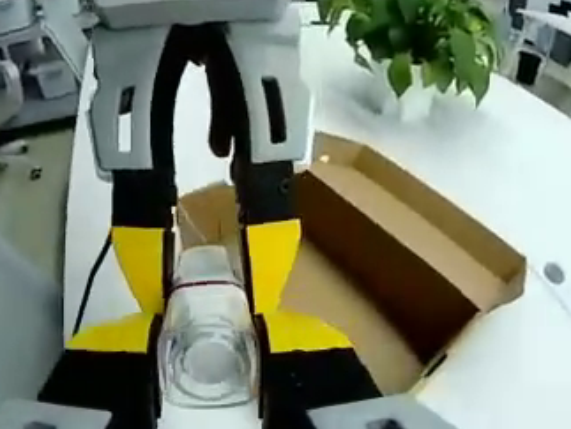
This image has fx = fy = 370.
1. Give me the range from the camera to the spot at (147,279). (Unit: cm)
around 13.2 centimeters
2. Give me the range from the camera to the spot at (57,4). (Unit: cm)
around 171.6 centimeters
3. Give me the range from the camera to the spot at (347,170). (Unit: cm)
around 53.4 centimeters
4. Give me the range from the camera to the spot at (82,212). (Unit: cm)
around 48.1 centimeters
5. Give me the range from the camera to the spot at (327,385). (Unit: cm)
around 7.6 centimeters
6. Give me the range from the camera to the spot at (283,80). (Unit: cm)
around 13.3 centimeters
